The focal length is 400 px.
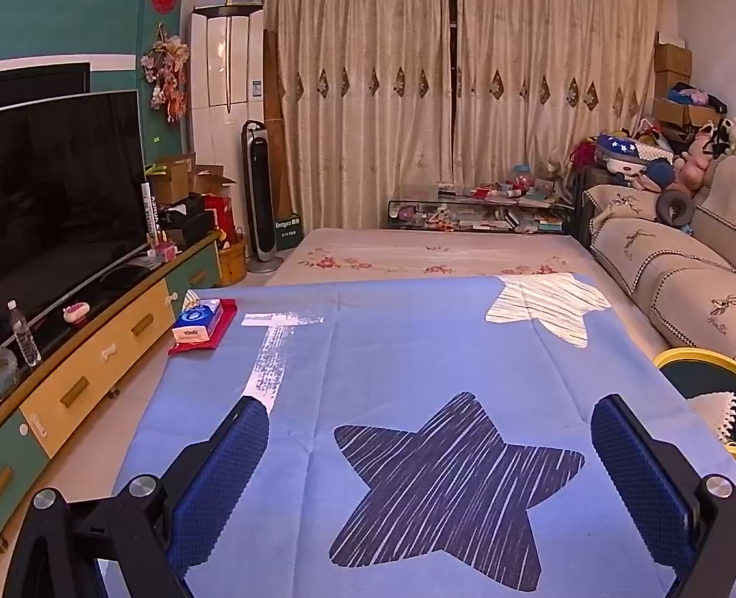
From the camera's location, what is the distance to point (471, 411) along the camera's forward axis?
0.374m

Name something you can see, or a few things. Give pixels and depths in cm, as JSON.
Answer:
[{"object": "dark star", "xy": [447, 489], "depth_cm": 29.3}]

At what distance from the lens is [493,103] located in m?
2.563

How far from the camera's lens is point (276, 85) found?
102.35 inches

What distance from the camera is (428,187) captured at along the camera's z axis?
9.403 feet

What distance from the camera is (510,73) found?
7.935 feet

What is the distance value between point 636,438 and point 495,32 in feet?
9.941

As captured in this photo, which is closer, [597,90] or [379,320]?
[379,320]

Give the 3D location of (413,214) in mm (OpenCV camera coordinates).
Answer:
(309, -585, 2706)

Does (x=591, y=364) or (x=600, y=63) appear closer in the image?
(x=591, y=364)

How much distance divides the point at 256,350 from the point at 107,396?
1.405m

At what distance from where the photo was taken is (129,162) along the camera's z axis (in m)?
1.708

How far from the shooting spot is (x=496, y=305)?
1.771 feet

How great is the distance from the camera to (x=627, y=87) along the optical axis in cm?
219.5

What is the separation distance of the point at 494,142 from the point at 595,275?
1.389m

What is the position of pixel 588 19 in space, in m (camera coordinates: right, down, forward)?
(1.509, -2.038, 2.034)

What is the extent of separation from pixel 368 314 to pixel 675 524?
19.64 inches

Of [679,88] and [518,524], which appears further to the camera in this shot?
[679,88]
